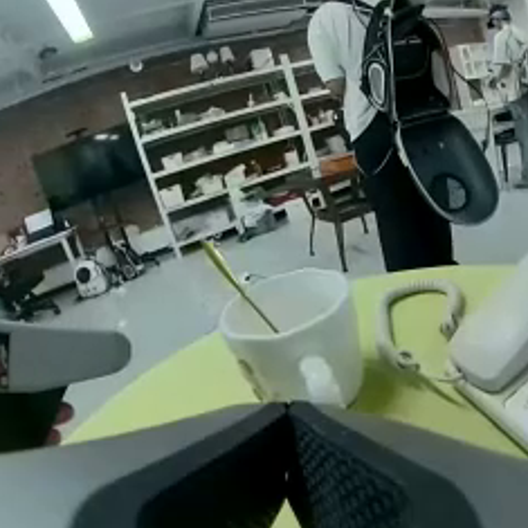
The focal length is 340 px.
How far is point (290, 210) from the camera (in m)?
3.850
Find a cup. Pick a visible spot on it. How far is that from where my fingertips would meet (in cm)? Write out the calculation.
Where the fingertips would meet: pixel (269, 397), depth ≈ 10.7 cm
Cup: pixel (313, 360), depth ≈ 18.4 cm
Forward = object depth - fingertip depth = 18.4 - 10.7 = 7.7 cm
Right of the fingertips ≈ 2.0 cm
Down from the fingertips ≈ 1.6 cm
Total distance = sqrt(forward^2 + right^2 + down^2) = sqrt(7.7^2 + 2.0^2 + 1.6^2) = 8.1 cm
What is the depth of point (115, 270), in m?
3.387
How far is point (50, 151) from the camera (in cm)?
331.3
